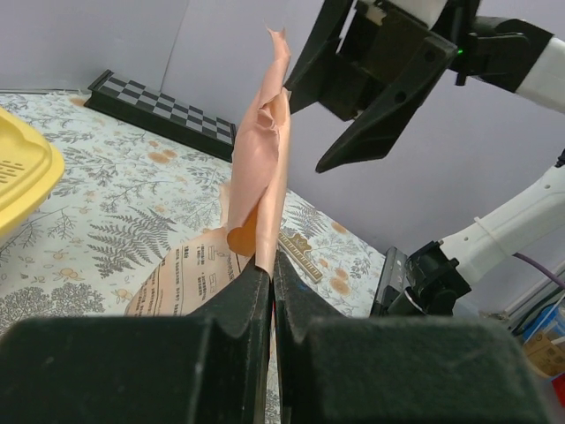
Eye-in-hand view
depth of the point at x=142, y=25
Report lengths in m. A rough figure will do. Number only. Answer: 0.79
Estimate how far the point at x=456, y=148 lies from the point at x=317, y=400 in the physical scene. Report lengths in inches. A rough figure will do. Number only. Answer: 32
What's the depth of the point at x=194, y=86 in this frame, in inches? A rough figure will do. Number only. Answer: 36
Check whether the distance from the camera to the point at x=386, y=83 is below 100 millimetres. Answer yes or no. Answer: no
